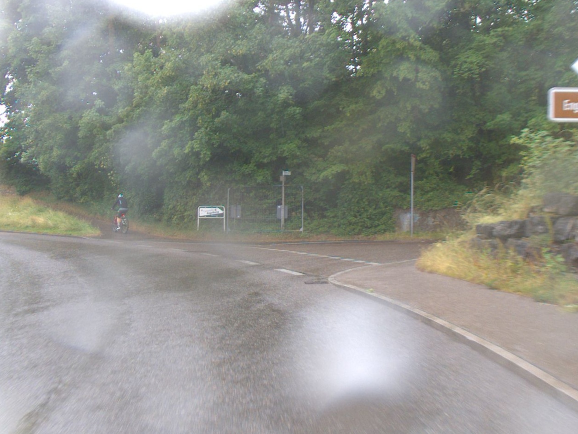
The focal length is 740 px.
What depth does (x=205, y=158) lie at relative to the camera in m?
30.7

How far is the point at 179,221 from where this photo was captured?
1346 inches

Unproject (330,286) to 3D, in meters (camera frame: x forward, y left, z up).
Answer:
(14.10, -0.77, -1.25)

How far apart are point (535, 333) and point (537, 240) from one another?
4484 millimetres

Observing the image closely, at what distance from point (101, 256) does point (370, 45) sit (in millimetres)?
15243

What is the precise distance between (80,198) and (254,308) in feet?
120

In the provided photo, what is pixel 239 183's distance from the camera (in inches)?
1235

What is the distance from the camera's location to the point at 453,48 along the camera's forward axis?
3103 centimetres

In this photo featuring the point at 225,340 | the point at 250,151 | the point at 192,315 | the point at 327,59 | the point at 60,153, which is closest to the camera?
the point at 225,340

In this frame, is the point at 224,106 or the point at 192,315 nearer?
the point at 192,315

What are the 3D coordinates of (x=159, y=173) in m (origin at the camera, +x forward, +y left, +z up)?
(39.04, 6.79, 2.15)

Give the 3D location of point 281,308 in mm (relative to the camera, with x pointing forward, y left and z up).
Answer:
(11161, 114, -1300)

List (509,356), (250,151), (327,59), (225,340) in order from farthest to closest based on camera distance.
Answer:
(250,151) > (327,59) > (225,340) > (509,356)

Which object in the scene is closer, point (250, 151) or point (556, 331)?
point (556, 331)

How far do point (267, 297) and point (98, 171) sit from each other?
111 feet

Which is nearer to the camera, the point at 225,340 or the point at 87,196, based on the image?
the point at 225,340

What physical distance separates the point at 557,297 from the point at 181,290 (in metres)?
6.47

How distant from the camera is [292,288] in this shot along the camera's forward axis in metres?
14.0

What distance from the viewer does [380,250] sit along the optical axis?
2323cm

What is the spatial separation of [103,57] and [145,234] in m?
21.2

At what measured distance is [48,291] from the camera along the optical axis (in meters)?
13.3

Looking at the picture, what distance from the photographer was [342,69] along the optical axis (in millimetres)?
29688

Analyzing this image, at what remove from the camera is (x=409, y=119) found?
27.9 meters
